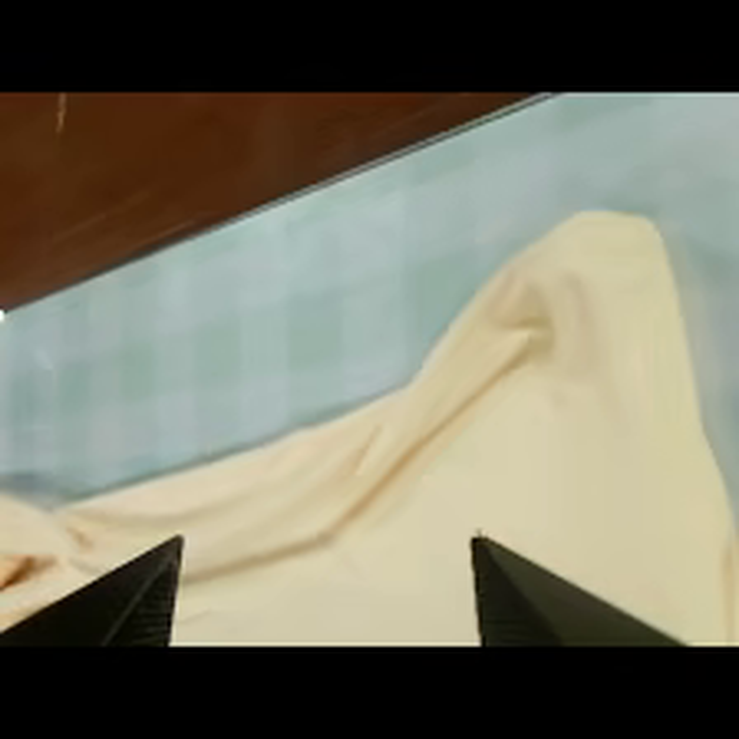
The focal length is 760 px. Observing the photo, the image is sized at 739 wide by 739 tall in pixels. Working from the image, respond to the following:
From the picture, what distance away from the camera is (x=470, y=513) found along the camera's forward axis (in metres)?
0.334

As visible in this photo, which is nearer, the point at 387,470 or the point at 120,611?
the point at 120,611

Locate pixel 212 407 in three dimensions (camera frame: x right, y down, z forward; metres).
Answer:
(-0.065, -0.002, 0.453)

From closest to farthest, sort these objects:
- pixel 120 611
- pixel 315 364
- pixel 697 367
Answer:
1. pixel 120 611
2. pixel 697 367
3. pixel 315 364

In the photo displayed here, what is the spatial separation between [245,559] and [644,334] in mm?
243

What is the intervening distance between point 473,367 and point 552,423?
0.147 feet

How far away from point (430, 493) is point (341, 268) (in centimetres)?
12.8

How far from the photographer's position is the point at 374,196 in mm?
382

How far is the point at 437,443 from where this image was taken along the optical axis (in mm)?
347

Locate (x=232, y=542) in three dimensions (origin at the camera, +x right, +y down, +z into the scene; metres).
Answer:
(-0.051, 0.076, 0.434)

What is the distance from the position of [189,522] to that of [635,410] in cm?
27.2

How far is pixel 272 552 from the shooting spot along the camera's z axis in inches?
16.24

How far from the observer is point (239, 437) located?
0.437 m

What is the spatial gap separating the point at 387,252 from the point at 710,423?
0.557 ft

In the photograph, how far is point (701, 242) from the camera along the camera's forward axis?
0.916 feet

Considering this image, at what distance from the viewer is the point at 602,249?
0.302 metres

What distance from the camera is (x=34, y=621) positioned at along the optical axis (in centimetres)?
14.0

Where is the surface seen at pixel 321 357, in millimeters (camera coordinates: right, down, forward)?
(0, -28, 399)

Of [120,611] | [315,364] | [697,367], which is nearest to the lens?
[120,611]

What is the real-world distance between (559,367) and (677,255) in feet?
0.198

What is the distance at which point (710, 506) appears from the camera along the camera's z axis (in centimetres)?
27.0

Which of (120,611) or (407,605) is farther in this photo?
(407,605)

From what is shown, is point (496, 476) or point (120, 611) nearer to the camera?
point (120, 611)
